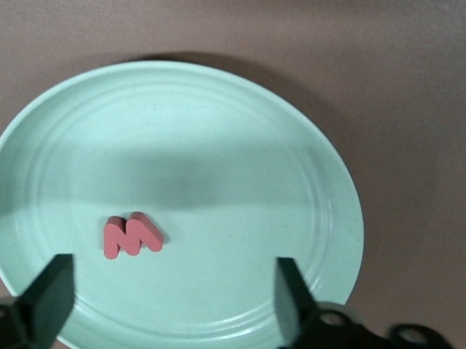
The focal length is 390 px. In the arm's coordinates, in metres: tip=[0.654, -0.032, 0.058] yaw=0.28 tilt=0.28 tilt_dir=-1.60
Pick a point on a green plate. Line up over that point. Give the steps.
Green plate: pixel (189, 144)
Going straight down, the gripper lands at: (190, 207)
Offset right in the picture ≈ 0.000 m
Offset up in the picture ≈ 0.040 m
Picture right, in the arm's axes = (cos(yaw), sin(yaw)) = (cos(0.28), sin(0.28)) = (0.961, 0.276)
Picture up, in the arm's axes = (-sin(yaw), cos(yaw)) = (-0.276, 0.961)
Move = offset right × picture right + offset up × picture up = 0.000 × (0.961, 0.276) + 0.040 × (-0.276, 0.961) = (-0.011, 0.038) m
Goal = tip + move = (0.654, -0.032) + (-0.011, 0.038) = (0.643, 0.006) m
Length of the move = √((-0.011)² + 0.038²) = 0.040 m
Lined up already (within 0.02 m)? 0.040 ≥ 0.02, so no
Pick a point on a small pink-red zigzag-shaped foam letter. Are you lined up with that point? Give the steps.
Small pink-red zigzag-shaped foam letter: pixel (123, 234)
Going straight down, the gripper lands at: (190, 207)
Offset right in the picture ≈ -0.039 m
Offset up in the picture ≈ -0.015 m
Picture right, in the arm's axes = (cos(yaw), sin(yaw)) = (cos(0.28), sin(0.28)) = (0.961, 0.276)
Picture up, in the arm's axes = (-sin(yaw), cos(yaw)) = (-0.276, 0.961)
Move = offset right × picture right + offset up × picture up = -0.039 × (0.961, 0.276) + (-0.015) × (-0.276, 0.961) = (-0.033, -0.025) m
Goal = tip + move = (0.654, -0.032) + (-0.033, -0.025) = (0.621, -0.057) m
Length of the move = √((-0.033)² + (-0.025)²) = 0.041 m
Lined up (within 0.02 m)? 0.041 ≥ 0.02, so no
